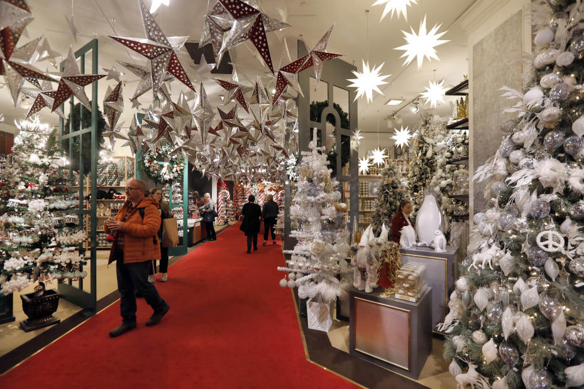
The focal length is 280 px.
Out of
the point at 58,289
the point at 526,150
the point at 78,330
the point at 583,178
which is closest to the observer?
the point at 583,178

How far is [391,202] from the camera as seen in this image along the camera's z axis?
7.21 m

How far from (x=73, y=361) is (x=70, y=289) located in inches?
71.2

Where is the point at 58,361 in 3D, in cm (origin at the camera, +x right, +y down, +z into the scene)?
(-215, 154, 260)

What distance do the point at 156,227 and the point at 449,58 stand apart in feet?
17.9

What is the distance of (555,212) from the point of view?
167 centimetres

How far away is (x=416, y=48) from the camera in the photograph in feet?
10.2

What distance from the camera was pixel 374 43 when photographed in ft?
15.0

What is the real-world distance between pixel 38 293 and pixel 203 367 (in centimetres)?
242

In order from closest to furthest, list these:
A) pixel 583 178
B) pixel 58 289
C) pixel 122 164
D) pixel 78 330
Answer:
pixel 583 178 < pixel 78 330 < pixel 58 289 < pixel 122 164

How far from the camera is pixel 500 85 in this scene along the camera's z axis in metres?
3.33

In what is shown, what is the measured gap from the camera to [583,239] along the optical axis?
1.55m

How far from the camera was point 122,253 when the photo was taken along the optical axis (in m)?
3.16

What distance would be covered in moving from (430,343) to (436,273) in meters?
0.72

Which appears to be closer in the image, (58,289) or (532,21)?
(532,21)

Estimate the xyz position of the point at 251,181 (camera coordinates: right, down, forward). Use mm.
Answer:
(-2107, -648, 14665)

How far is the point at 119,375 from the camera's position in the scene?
2.41 metres

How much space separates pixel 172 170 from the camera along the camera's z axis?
6.78 metres

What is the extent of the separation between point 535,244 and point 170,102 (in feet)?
11.4

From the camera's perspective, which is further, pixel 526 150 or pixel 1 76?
pixel 1 76

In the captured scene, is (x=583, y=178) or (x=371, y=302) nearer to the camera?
(x=583, y=178)

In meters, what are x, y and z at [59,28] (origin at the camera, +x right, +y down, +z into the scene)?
(-3.33, -2.38, 4.08)

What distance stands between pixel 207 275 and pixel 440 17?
569 centimetres
